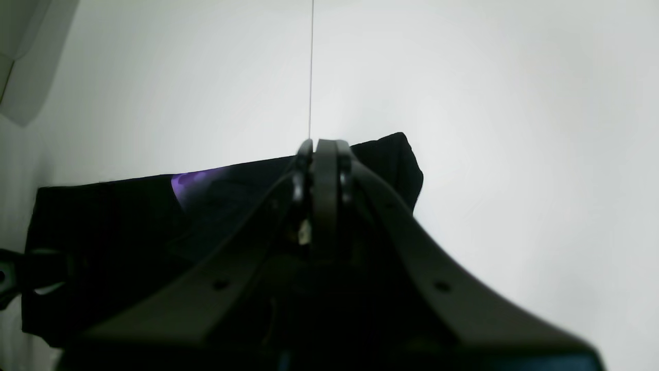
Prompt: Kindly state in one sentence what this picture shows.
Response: The picture shows a black robotic gripper positioned over a dark piece of fabric on a pale surface.

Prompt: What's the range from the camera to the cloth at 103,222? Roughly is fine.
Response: 0.32 meters

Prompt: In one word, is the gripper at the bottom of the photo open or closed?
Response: Closed

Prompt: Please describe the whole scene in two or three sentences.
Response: A dark piece of fabric lies spread across a plain, pale surface, with a small purple patch visible on it. A black gripper extends from the bottom edge over the fabric, and a thin dark line runs down from the top of the picture. Another dark object is partly visible at the left edge.

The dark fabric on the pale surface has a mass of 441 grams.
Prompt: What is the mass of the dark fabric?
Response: The dark fabric has a mass of 441 grams.

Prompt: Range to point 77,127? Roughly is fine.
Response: 0.41 meters

